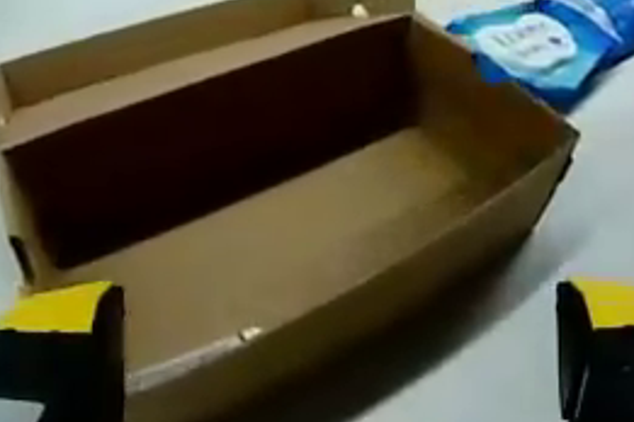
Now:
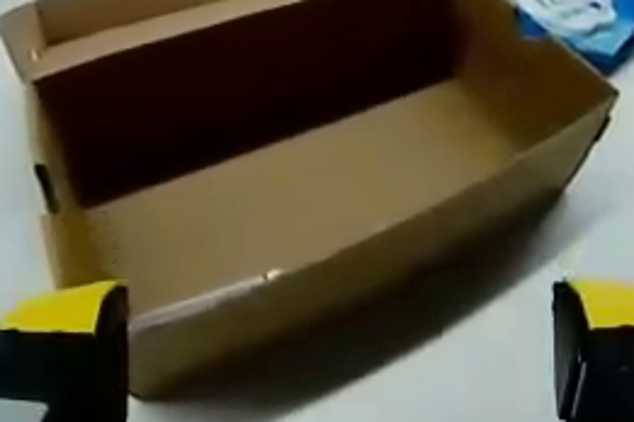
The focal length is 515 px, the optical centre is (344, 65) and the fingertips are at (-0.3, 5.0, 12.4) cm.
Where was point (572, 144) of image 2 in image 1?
[536, 186]
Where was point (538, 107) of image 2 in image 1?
[500, 152]
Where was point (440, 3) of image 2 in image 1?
[399, 53]
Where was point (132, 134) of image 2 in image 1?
[103, 198]
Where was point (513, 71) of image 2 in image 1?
[474, 117]
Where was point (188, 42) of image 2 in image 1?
[155, 105]
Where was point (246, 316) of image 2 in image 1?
[226, 376]
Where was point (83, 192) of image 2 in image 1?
[58, 256]
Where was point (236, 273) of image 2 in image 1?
[214, 333]
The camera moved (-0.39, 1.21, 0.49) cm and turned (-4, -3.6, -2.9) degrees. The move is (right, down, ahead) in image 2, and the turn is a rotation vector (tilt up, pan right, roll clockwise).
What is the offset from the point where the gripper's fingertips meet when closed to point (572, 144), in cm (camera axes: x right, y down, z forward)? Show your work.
In image 1: (536, 186)
Lens distortion: too large to triangulate
Estimated depth: about 25.6 cm
Right of the camera: about 12.2 cm
Down from the camera: about 4.3 cm
From the fingertips = (right, down, depth) - fingertips = (12.2, 4.3, 25.6) - (-0.3, 5.0, 12.4) = (12.5, -0.7, 13.2) cm
Would closing now pinch that exact spot? no
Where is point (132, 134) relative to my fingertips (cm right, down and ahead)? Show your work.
In image 1: (103, 198)
Lens distortion: too large to triangulate
Estimated depth: about 28.6 cm
Right of the camera: about -12.6 cm
Down from the camera: about 4.1 cm
From the fingertips = (right, down, depth) - fingertips = (-12.6, 4.1, 28.6) - (-0.3, 5.0, 12.4) = (-12.3, -0.9, 16.2) cm
Would closing now pinch that exact spot? no
